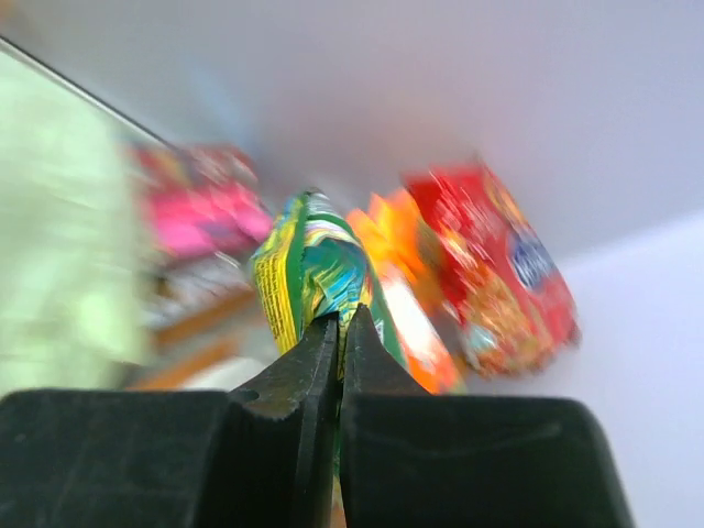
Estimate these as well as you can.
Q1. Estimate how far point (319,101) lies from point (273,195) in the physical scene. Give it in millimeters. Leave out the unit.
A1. 198

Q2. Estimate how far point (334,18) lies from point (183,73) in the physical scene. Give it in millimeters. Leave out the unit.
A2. 213

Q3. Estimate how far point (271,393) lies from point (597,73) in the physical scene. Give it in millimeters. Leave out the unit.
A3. 483

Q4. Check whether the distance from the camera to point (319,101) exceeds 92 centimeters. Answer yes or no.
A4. no

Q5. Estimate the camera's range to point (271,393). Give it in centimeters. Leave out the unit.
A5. 7.5

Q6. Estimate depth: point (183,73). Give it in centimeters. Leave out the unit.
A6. 52.8

